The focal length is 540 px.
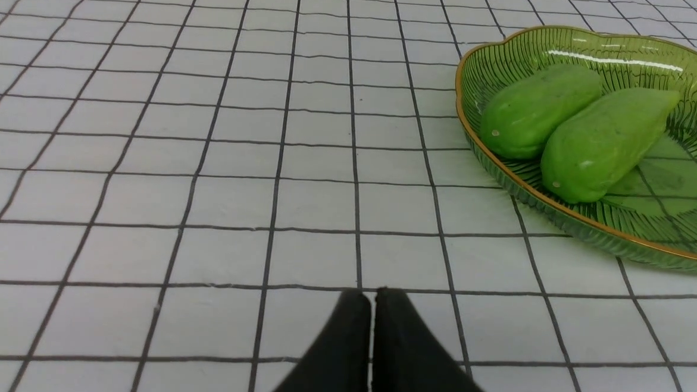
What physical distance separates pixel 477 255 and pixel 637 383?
0.308 ft

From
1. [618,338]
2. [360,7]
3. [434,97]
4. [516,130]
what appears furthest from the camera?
[360,7]

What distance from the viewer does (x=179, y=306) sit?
25.2 centimetres

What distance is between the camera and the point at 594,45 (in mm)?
409

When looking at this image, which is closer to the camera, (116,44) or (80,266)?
(80,266)

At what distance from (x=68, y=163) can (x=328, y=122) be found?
159 millimetres

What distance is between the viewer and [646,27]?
53.4cm

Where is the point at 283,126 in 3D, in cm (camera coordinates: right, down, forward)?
(-4.3, -4.6, 35.8)

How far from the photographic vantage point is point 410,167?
0.339 m

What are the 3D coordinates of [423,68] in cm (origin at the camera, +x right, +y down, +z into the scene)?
(6.0, -10.3, 42.9)

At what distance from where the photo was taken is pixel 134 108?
1.182ft

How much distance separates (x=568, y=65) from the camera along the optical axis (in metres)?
0.364

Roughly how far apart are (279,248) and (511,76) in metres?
0.230

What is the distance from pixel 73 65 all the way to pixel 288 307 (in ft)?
0.855

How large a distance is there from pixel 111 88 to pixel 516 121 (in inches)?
10.65

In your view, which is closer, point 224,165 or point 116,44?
point 224,165

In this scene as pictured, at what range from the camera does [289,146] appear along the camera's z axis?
0.343 meters

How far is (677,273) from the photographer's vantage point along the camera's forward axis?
293mm

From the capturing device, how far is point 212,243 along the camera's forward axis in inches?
11.04

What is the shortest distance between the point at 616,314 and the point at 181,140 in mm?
267

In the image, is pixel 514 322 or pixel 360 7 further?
pixel 360 7

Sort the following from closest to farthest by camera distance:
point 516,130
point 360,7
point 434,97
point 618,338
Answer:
point 618,338 → point 516,130 → point 434,97 → point 360,7

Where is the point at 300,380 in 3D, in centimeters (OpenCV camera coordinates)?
(-0.7, 2.7, 7.9)
